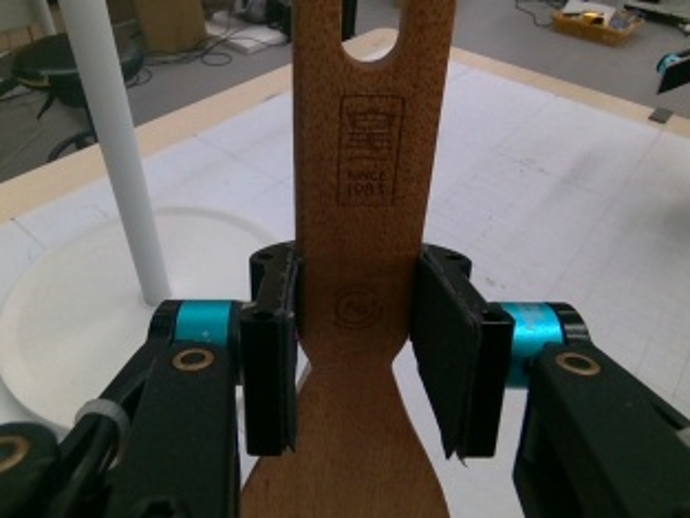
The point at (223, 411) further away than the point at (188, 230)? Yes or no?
no

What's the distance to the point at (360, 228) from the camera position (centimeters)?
9.4 cm

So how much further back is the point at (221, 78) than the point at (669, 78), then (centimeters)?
170.2 cm

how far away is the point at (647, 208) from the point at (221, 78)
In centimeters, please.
199.3 cm

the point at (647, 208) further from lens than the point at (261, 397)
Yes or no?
yes

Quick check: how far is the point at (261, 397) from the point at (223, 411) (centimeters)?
1.7 cm

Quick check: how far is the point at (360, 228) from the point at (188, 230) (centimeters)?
31.7 cm

